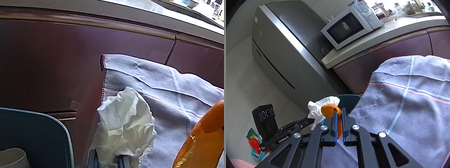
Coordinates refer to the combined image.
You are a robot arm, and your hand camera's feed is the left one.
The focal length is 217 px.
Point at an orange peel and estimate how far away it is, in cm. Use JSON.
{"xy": [202, 154], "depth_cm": 16.3}
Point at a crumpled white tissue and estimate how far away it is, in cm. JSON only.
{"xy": [125, 127], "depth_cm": 12.3}
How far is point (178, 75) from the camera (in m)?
0.424
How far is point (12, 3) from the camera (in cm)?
41.5
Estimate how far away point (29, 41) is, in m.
0.495
